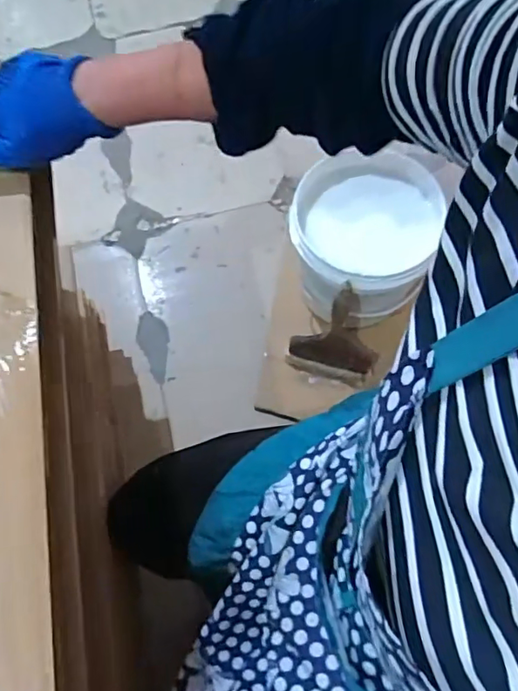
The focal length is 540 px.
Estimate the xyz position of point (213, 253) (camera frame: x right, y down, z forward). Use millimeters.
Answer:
(-82, -165, 967)

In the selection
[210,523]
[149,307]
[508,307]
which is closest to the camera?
[508,307]

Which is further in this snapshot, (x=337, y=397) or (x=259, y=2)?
(x=337, y=397)

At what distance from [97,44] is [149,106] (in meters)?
0.89

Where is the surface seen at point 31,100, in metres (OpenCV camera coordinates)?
(-0.175, -0.189, 0.417)

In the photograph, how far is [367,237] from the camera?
2.591 feet

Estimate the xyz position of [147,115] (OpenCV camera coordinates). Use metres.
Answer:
(-0.087, -0.180, 0.424)

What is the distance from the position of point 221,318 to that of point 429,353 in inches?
25.53

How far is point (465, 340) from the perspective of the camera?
268mm

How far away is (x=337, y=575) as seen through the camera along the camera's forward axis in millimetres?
479

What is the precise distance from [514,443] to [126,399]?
2.325 ft

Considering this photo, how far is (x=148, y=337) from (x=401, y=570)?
69.2cm

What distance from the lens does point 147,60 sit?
16.22 inches

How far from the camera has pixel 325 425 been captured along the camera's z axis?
0.58m

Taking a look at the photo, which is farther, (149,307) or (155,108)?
(149,307)

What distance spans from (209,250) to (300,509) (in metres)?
0.56

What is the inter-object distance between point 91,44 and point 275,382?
83.5cm

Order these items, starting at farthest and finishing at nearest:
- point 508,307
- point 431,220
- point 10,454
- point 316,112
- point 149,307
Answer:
point 149,307, point 431,220, point 316,112, point 10,454, point 508,307

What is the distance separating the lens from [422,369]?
29.9 cm

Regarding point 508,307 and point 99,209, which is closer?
point 508,307

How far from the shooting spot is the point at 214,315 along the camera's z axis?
36.35 inches

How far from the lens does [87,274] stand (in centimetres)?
93.3

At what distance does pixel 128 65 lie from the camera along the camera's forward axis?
0.41 meters
